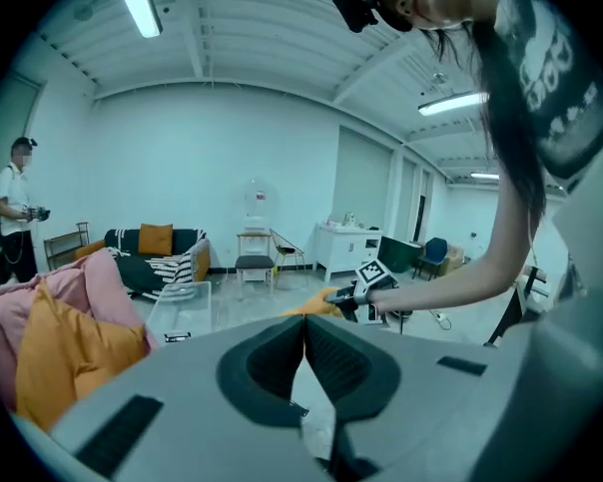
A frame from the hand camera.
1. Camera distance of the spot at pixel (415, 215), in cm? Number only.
323
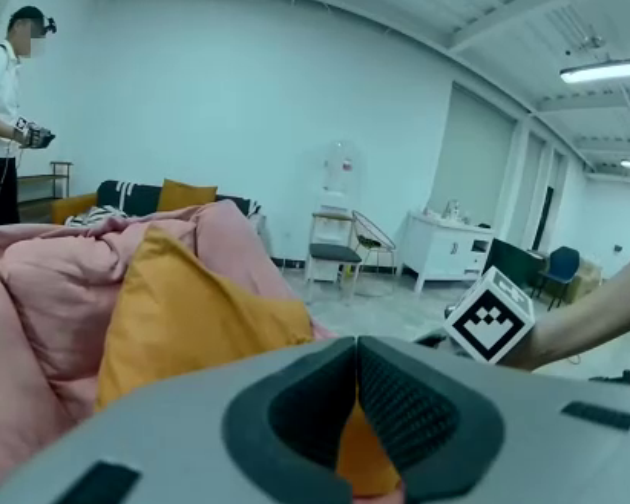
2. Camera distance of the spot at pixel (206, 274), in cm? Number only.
35
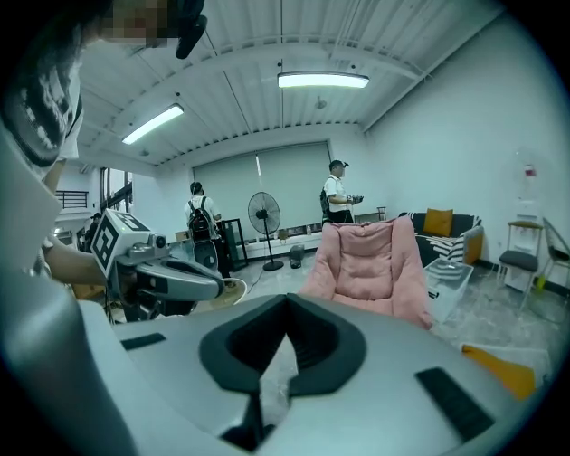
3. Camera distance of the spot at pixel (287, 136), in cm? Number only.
271
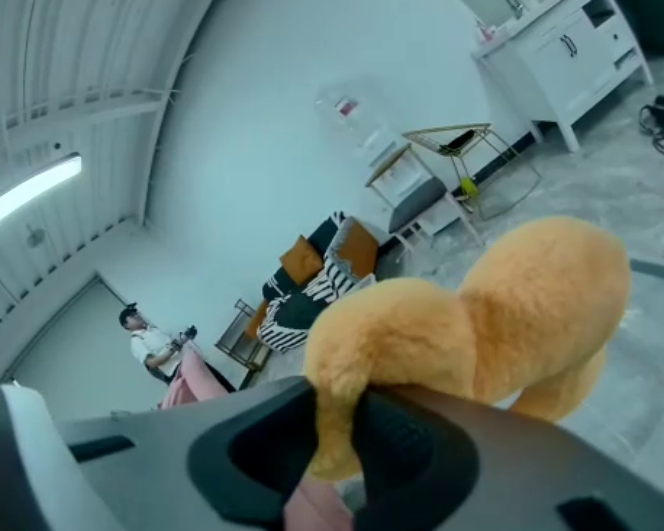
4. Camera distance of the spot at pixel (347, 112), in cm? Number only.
126
